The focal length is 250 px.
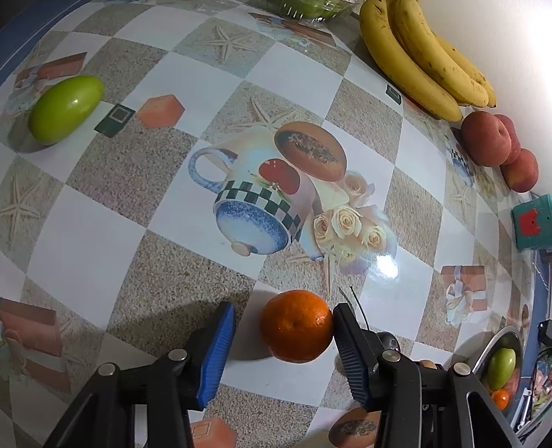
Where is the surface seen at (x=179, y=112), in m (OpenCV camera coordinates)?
(-0.062, -0.073, 0.141)

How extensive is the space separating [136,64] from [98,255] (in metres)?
0.143

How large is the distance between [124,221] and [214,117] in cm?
8.5

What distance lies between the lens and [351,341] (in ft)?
0.281

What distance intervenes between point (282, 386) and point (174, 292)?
8.1cm

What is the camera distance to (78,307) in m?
0.099

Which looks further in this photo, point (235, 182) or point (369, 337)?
point (235, 182)

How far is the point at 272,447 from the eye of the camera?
4.22 inches

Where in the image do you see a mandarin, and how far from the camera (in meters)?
(296,326), 0.103 meters

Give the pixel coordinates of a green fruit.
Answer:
[65, 108]

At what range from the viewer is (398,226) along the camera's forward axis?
0.171m

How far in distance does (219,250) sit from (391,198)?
0.427 ft

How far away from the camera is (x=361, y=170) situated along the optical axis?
0.171 metres

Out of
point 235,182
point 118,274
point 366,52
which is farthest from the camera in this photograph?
point 366,52

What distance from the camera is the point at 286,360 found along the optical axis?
107mm

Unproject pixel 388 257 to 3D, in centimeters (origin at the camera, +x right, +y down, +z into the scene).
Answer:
(7.9, 2.3, 16.2)

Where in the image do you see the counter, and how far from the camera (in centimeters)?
(87, 249), 10.8 centimeters

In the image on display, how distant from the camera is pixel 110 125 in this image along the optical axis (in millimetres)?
126

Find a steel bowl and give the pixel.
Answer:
(497, 345)

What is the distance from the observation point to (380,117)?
0.626 feet

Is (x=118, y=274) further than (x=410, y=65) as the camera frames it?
No
